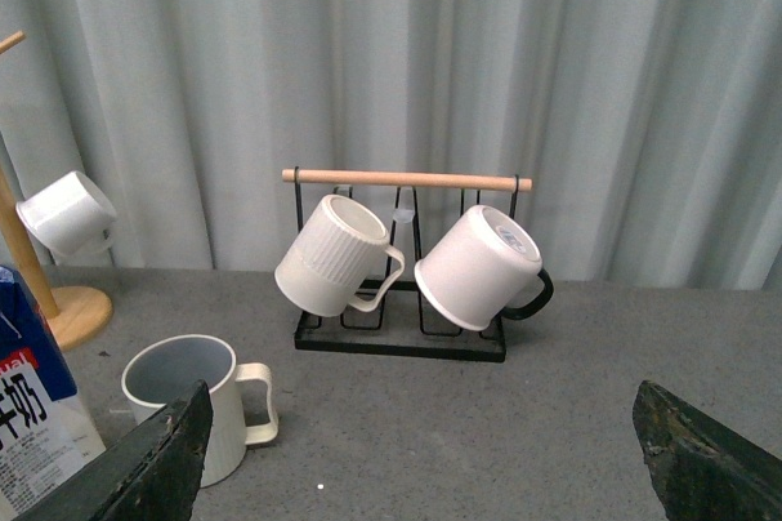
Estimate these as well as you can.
Q1. Robot, how far are your fingertips from the white cup seen at (336,249)?
a: 17.0 cm
b: 38.0 cm
c: 25.4 cm
d: 11.4 cm
A1. b: 38.0 cm

